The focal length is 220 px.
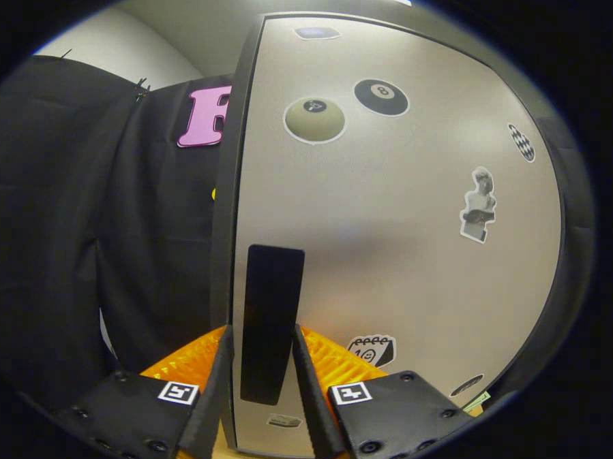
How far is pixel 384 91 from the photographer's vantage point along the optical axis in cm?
13.7

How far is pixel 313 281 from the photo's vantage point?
14.5 centimetres

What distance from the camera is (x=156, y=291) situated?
0.494m

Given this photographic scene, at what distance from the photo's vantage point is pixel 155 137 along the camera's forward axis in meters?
0.487

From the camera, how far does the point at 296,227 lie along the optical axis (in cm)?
15.0

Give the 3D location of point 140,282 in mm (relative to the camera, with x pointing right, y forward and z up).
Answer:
(-477, 483, -176)

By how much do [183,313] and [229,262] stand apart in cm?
52.8

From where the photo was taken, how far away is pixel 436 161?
0.137 meters

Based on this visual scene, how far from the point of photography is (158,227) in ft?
1.625

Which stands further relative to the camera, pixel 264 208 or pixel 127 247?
pixel 127 247

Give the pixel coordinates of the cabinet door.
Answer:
[392, 213]

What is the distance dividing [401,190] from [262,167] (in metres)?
0.101

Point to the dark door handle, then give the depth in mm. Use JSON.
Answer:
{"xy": [271, 322], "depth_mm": 145}

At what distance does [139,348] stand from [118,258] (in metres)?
0.377

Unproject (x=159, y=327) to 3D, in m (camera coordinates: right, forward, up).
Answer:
(-0.440, 0.493, -0.350)

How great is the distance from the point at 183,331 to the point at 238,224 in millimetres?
593

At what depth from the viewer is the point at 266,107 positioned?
15.4 centimetres

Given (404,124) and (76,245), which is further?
(76,245)
